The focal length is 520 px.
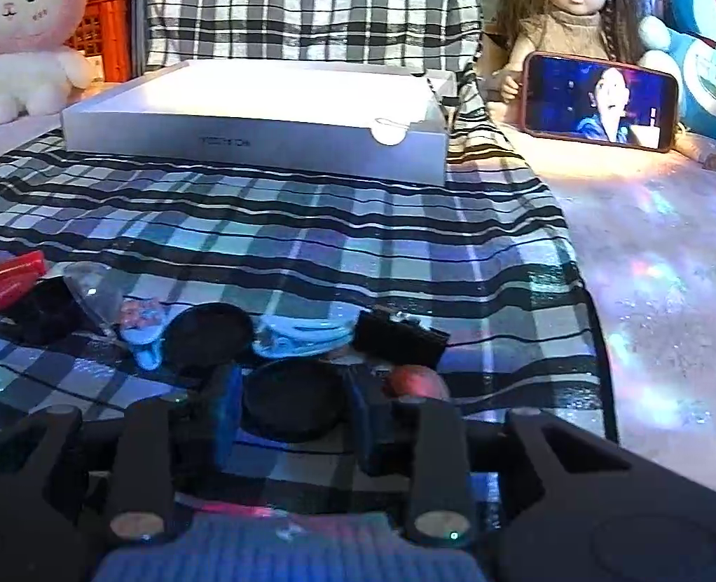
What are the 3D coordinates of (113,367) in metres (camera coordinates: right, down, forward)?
(-0.089, 0.029, 0.175)

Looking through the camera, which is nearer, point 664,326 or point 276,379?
point 276,379

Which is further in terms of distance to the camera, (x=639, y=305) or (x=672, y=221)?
(x=672, y=221)

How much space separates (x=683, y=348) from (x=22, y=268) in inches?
11.94

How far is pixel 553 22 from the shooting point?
18.43 inches

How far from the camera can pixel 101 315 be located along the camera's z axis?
193 mm

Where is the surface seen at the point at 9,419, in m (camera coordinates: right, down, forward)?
(-0.115, 0.046, 0.144)

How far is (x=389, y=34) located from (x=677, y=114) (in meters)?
0.317

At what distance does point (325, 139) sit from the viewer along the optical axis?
1.063 feet

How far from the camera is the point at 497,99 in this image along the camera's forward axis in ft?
1.646

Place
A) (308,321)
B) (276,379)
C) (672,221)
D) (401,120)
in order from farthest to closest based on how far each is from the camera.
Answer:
(401,120) > (672,221) > (308,321) > (276,379)

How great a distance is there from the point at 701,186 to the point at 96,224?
0.443 meters

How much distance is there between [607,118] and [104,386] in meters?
0.468

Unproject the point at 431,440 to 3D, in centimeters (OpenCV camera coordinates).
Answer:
(1.2, 2.4, 8.3)

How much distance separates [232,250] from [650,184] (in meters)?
0.314

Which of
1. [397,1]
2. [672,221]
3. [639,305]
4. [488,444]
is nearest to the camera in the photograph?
[488,444]

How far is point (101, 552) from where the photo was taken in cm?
5.2

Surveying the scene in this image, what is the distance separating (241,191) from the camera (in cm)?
30.2

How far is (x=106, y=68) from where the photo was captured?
59.0 cm

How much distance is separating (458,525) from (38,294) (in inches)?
7.77

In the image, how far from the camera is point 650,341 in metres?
0.201

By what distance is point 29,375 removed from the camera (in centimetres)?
16.5

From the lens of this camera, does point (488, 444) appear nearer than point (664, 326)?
Yes
